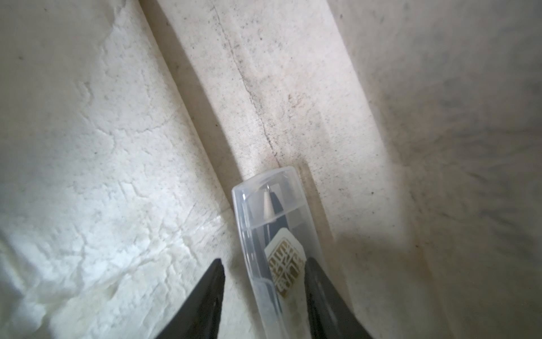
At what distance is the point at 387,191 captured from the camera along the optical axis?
0.11 metres

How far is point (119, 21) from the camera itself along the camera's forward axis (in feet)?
0.34

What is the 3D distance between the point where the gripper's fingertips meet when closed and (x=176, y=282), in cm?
4.9

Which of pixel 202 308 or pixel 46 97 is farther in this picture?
pixel 46 97

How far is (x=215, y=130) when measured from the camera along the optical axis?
0.12 m

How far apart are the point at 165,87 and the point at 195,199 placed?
0.208ft

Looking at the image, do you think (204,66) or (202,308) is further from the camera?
(204,66)

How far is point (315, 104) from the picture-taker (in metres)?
0.12

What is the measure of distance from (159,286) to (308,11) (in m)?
0.17

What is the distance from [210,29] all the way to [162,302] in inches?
5.80

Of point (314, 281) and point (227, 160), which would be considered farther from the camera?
point (227, 160)

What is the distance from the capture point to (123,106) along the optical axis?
0.335 feet

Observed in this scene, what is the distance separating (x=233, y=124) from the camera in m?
0.12

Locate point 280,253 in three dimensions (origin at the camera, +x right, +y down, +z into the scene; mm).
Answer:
(7, 40, 93)

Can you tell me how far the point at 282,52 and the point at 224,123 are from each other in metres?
0.05

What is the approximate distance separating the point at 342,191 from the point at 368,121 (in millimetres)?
42

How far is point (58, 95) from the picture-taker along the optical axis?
9.4 centimetres

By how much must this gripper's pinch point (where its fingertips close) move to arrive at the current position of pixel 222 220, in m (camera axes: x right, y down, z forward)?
(-0.026, -0.021, 0.017)

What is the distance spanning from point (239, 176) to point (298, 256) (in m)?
0.05

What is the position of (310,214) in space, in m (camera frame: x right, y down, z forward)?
(0.026, 0.026, 0.107)

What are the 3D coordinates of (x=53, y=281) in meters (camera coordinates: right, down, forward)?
(-0.098, 0.050, 0.088)

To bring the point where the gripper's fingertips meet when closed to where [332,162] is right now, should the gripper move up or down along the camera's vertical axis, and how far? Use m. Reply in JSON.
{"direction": "up", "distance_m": 0.052}

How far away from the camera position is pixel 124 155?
0.10 metres

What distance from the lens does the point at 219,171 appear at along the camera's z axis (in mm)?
117

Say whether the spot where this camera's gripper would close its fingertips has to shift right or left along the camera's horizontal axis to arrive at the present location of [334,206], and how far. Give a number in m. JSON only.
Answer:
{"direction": "right", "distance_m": 0.042}
